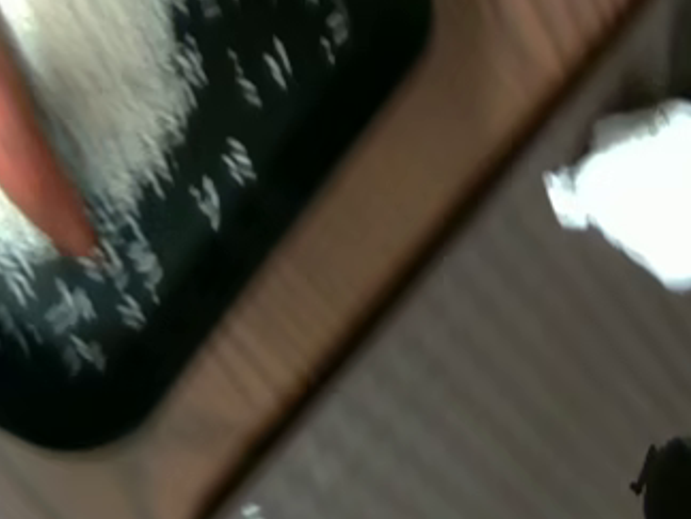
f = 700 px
Question: what depth is the black tray at <73, 411> at
In millimetres, please.
Answer: 232

Question: Which way is the black tray at <73, 411> from the fingertips, left or right, and how far, in millimetres? Positive means right.
Answer: -80

